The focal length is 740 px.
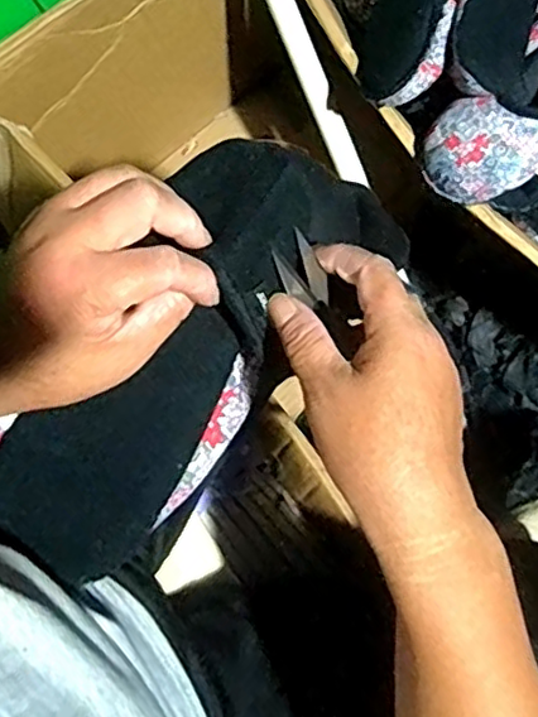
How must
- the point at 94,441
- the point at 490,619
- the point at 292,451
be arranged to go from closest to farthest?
the point at 490,619
the point at 94,441
the point at 292,451

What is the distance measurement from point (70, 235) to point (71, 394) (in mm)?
75

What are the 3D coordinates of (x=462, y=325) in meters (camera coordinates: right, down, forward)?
(0.213, -0.039, 0.809)

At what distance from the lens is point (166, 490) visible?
414mm

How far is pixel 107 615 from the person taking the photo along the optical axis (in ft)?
1.392

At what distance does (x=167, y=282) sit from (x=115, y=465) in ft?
0.400

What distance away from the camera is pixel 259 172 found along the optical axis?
36.6 centimetres

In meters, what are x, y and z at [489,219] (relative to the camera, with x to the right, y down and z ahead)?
(0.184, -0.117, 0.599)

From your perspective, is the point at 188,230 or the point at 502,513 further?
the point at 502,513

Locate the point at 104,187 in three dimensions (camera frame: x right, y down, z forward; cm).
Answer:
(-7.3, -7.7, 33.1)

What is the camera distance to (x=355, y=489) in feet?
1.059

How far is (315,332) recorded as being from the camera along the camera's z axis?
1.147 ft

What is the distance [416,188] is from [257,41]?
260 millimetres

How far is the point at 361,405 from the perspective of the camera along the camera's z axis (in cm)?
32.4

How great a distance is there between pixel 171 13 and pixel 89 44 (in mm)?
90

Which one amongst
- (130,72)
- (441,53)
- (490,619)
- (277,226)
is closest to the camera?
(490,619)

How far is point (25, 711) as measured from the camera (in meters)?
0.324

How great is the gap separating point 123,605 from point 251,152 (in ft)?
0.845

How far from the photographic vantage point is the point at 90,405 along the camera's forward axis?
398 millimetres

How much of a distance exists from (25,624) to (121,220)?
16.9 cm

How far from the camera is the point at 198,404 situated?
40.4 centimetres

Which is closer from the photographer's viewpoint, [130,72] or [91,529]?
[91,529]

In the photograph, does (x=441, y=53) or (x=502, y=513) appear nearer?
(x=441, y=53)
